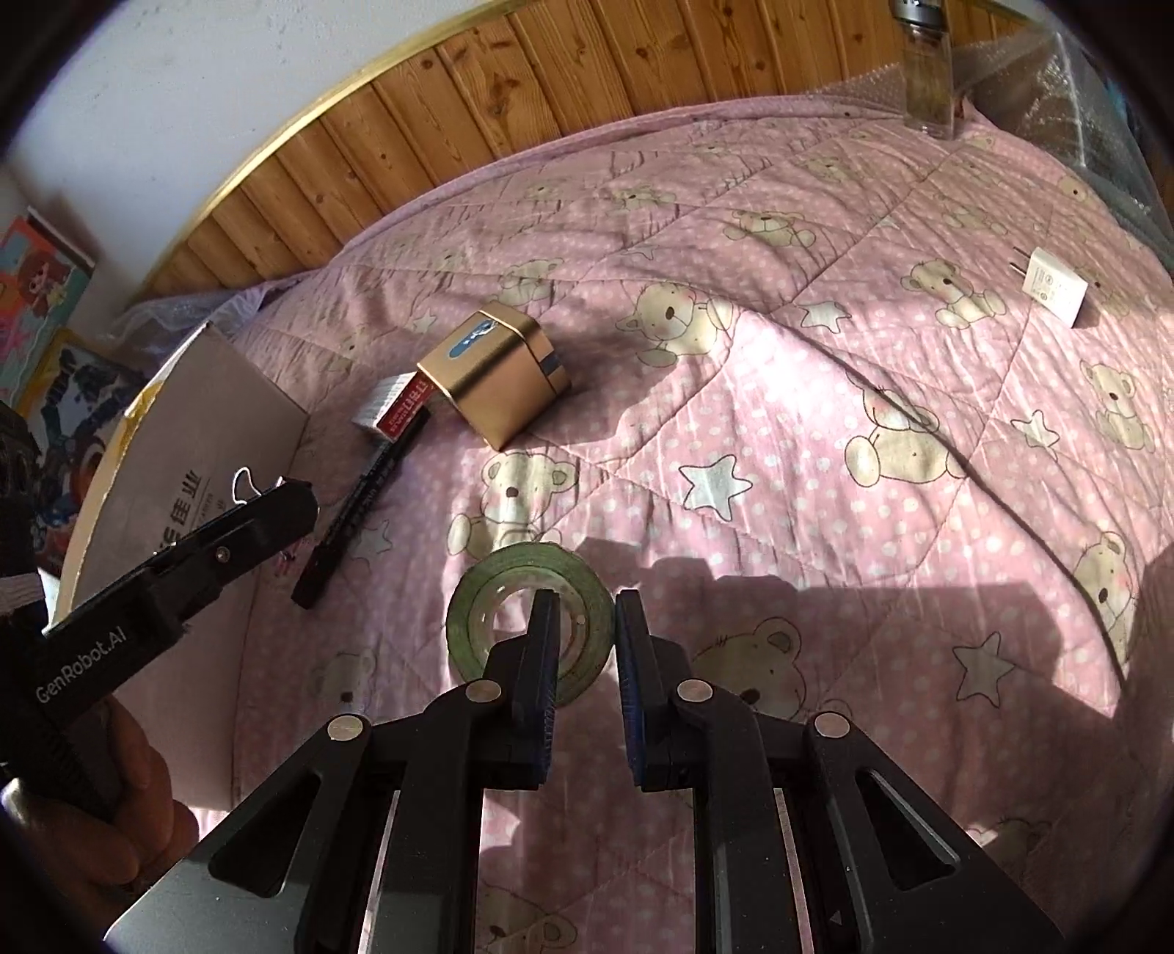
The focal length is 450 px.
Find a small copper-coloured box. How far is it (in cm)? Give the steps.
Position in the image: (499, 369)
Opposite edges: (457, 407), (542, 331)
Apparent span = √((542 − 457)² + (407 − 331)²) = 114 px
Physical span ≈ 5.1 cm
Distance = focal length × physical span ÷ apparent span = 450 × 5.1 ÷ 114 = 20.1 cm
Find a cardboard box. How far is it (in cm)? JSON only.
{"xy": [210, 415], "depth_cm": 22.1}
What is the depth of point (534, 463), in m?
0.211
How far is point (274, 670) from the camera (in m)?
0.203
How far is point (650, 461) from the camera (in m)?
0.189
